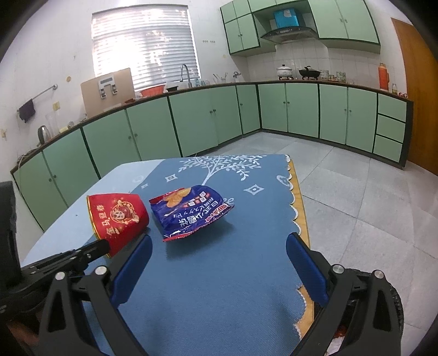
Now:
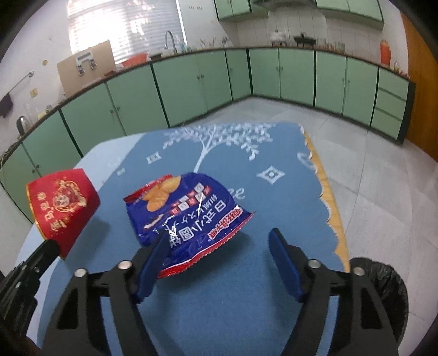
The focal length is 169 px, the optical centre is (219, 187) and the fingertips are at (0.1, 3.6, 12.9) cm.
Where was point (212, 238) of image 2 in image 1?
[207, 221]
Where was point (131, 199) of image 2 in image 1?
[155, 201]
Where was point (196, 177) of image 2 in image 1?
[201, 188]
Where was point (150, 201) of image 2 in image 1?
[169, 201]
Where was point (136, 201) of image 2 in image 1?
[159, 201]
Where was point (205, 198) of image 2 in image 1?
[206, 200]
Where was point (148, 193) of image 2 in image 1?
[168, 197]
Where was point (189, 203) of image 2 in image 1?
[195, 202]
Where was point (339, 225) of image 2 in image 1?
[304, 223]
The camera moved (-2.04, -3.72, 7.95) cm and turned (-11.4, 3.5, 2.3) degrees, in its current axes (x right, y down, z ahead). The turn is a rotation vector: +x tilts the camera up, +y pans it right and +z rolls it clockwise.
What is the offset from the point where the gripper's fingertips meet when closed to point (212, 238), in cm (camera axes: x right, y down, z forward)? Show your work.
Same point in image 1: (207, 221)
Lens distortion: small
With the camera's turn undone = (207, 221) rotated by (11.4, -3.5, -2.3) degrees = (198, 188)
Shift in y = 188 - 238 = -50 px
Pixels from centre = 188 - 187 = 1 px
Depth = (focal length * move down - pixels from centre * move ahead) / shift = (169 * (-3.72) - 1 * 7.95) / (-50) = (-628.68 - 7.95) / (-50) = -636.63 / (-50) = 12.7 cm
Right of the camera ~ -0.6 cm
Down from the camera ~ 4.0 cm
Offset = (right, down, depth) - fingertips = (-0.6, 4.0, 12.7) - (0.1, 3.6, 12.9) = (-0.7, 0.4, -0.2) cm
Between the fingers? yes
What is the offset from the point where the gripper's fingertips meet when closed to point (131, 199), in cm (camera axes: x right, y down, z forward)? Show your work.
Same point in image 1: (155, 201)
Lens distortion: large, but it mostly cancels out here
With the camera's turn undone = (155, 201) rotated by (11.4, -3.5, -2.3) degrees = (143, 170)
Shift in y = 170 - 199 = -29 px
Pixels from centre = 170 - 187 = -17 px
Depth = (focal length * move down - pixels from centre * move ahead) / shift = (169 * (-3.72) - (-17) * 7.95) / (-29) = (-628.68 - (-135.15)) / (-29) = -493.53 / (-29) = 17.0 cm
Right of the camera ~ -9.9 cm
Down from the camera ~ 1.4 cm
Offset = (right, down, depth) - fingertips = (-9.9, 1.4, 17.0) - (0.1, 3.6, 12.9) = (-10.0, -2.2, 4.1) cm
Between the fingers? no
